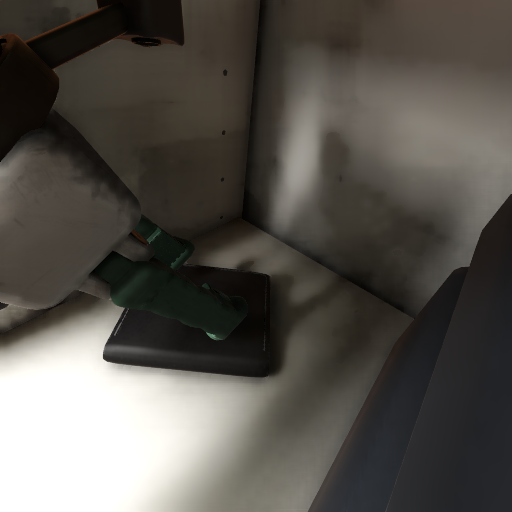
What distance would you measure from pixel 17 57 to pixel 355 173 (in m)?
0.220

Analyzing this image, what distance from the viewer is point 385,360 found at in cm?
20.8

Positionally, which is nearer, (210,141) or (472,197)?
(472,197)

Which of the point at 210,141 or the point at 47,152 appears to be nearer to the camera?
the point at 47,152

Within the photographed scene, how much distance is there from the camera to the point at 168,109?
0.204 meters

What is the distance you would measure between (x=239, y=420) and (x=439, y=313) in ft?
0.427

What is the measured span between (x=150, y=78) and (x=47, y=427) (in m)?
0.227

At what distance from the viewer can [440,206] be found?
7.84 inches

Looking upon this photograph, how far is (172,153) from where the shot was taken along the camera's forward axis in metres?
0.225

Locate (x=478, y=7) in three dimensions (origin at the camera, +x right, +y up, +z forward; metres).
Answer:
(0.122, 0.137, 0.146)

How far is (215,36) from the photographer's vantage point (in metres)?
0.204

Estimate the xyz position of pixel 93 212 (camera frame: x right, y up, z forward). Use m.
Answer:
(-0.045, 0.012, 0.074)

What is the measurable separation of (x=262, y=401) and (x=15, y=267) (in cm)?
15.6

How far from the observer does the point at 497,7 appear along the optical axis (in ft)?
0.466

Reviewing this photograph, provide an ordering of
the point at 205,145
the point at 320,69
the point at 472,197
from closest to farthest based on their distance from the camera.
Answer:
1. the point at 472,197
2. the point at 320,69
3. the point at 205,145

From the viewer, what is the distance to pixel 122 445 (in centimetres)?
14.9

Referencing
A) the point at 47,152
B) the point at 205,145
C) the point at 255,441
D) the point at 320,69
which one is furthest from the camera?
the point at 205,145

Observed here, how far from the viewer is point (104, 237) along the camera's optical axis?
8.0 centimetres

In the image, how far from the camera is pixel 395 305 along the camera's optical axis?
10.27 inches

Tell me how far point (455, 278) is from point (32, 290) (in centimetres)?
20.0

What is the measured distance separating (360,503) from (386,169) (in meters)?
0.209

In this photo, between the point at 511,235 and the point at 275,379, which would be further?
the point at 275,379

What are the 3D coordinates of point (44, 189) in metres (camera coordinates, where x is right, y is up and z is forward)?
(-0.051, 0.016, 0.064)
